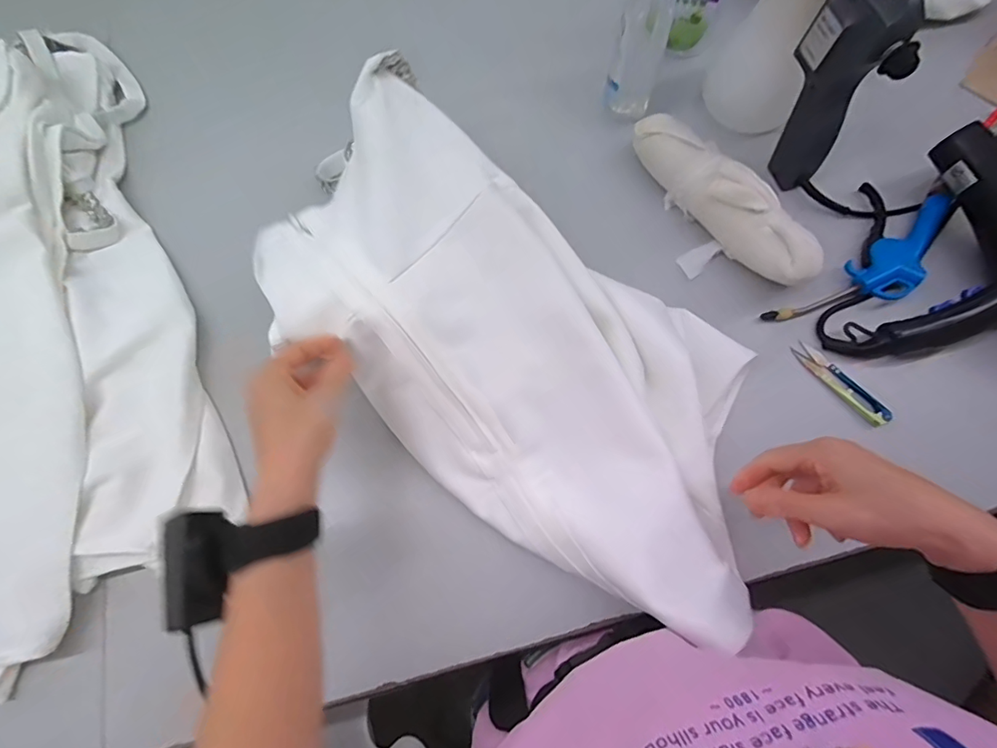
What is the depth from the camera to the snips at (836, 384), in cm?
47.1
